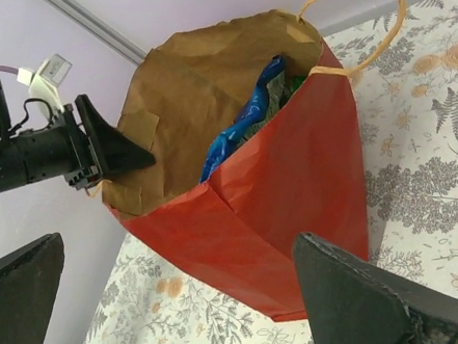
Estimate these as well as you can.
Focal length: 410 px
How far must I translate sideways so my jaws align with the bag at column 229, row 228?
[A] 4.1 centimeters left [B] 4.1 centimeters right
B

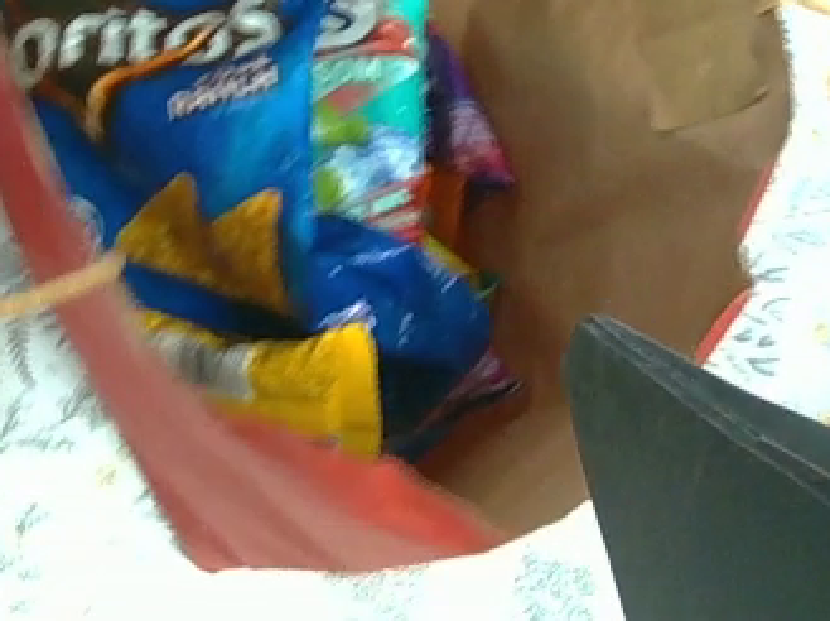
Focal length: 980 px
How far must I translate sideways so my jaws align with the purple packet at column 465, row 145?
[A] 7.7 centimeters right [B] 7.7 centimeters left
A

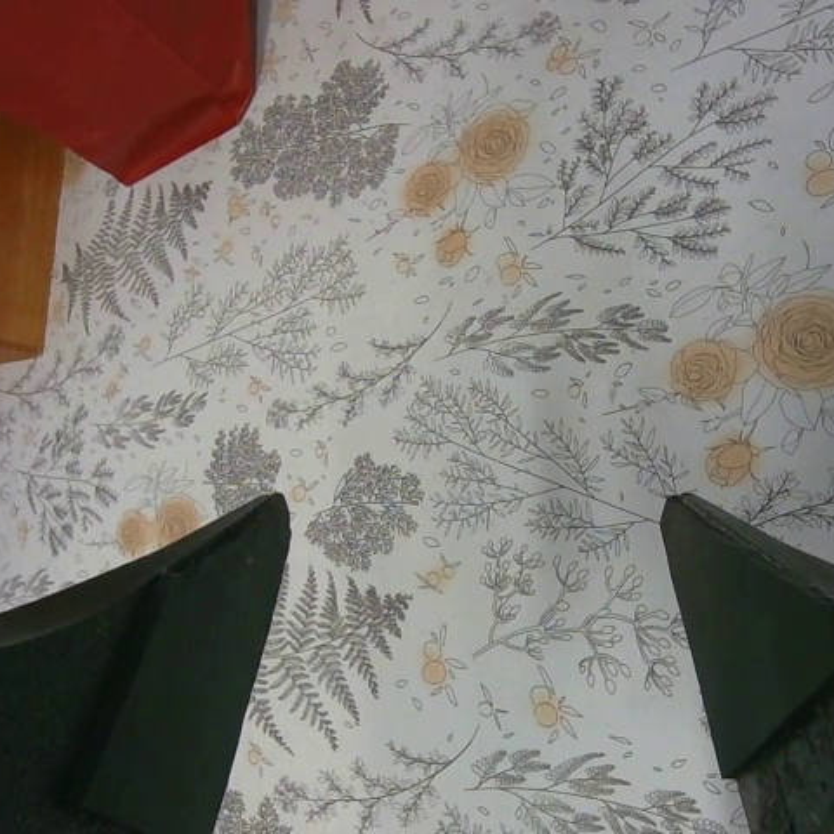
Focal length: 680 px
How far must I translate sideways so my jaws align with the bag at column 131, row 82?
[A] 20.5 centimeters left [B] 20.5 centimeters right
A

